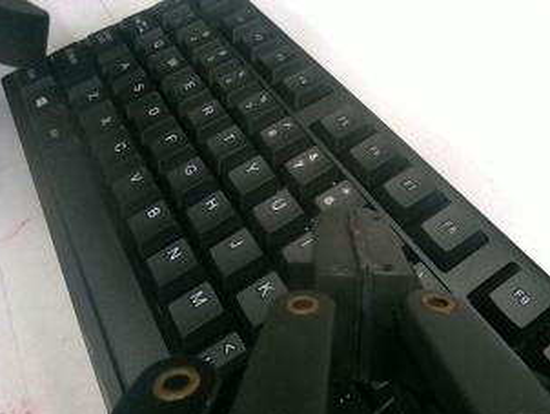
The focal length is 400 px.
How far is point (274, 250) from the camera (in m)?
0.129
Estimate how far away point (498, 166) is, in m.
0.162
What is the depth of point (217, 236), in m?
0.132
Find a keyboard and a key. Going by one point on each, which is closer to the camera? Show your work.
Keyboard: at (199, 141), depth ~ 15.6 cm
Key: at (175, 269), depth ~ 12.7 cm
Comparison: 12.7 < 15.6
Closer to the camera: key
